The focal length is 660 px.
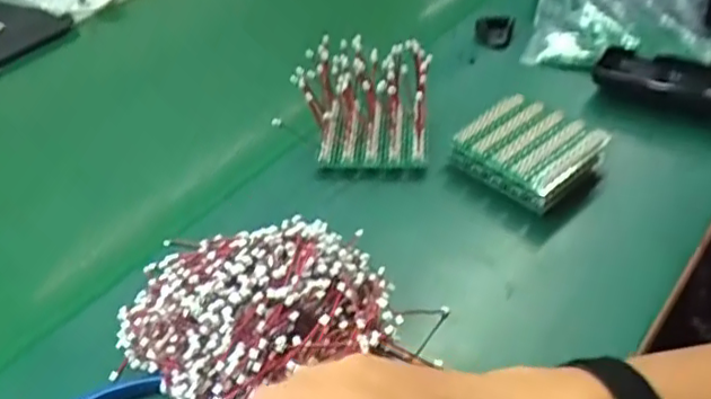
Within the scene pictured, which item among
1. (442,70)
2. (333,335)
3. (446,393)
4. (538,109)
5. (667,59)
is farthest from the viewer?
(442,70)

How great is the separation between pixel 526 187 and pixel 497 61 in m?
0.25

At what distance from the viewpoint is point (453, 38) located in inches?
27.69

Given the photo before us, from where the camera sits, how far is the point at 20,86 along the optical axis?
851 millimetres

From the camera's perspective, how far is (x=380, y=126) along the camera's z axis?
52.2cm

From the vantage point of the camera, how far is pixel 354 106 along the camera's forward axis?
52.2 centimetres

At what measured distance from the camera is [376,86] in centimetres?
51.5

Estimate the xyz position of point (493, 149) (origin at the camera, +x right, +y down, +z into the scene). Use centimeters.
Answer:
(10.1, -3.7, 48.5)

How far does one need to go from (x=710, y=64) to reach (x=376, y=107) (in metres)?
0.35

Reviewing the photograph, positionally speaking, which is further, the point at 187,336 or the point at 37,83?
the point at 37,83

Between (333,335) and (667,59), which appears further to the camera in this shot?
(667,59)

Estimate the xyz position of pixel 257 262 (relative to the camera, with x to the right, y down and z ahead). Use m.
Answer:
(-0.056, 0.036, 0.383)

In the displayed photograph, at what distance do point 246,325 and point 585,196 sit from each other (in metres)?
0.28

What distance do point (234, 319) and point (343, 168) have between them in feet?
0.65

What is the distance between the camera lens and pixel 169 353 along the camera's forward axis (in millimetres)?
370

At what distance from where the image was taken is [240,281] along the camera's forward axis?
368 mm

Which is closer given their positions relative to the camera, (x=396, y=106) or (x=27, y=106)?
(x=396, y=106)

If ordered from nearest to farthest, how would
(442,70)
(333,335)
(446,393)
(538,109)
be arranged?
(446,393) → (333,335) → (538,109) → (442,70)

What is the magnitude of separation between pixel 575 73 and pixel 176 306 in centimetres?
46.4

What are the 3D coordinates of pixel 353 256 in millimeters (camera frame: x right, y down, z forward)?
(-1, 34, 398)

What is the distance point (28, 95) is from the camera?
0.85m

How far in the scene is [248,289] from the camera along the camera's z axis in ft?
1.19

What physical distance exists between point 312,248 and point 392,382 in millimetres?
129
